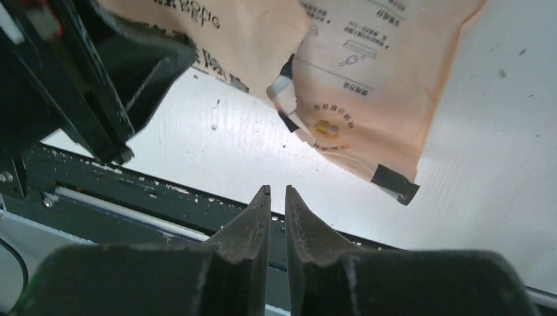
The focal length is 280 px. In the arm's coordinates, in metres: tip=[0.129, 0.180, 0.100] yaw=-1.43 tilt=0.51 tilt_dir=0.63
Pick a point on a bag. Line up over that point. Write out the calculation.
Bag: at (372, 62)
Spot straight below the gripper: (304, 136)
Gap right in the picture: about 0.044 m
Gap up in the picture: about 0.054 m
Picture right, in the arm's axes = (cos(yaw), sin(yaw)) = (cos(-1.43), sin(-1.43)) = (0.140, -0.990)
Picture up, in the arm's axes = (-sin(yaw), cos(yaw)) = (0.990, 0.140)
Move = gap right * picture right + gap up * picture up = 0.044 * (0.140, -0.990) + 0.054 * (0.990, 0.140) = (0.060, -0.036) m
Target = tip + move = (0.129, 0.180) + (0.060, -0.036) = (0.189, 0.144) m
Length of the move = sqrt(0.060^2 + (-0.036)^2) = 0.070 m
Lined up to begin with (within 0.02 m)? 0.070 >= 0.02, so no
